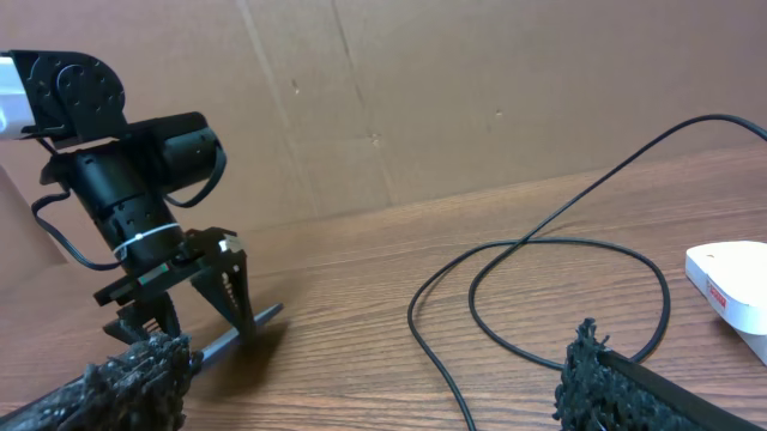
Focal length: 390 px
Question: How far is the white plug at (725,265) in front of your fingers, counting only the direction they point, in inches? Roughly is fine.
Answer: 7 inches

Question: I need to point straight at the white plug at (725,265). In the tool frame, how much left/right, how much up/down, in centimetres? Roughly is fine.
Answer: 26 centimetres to the right; 9 centimetres down

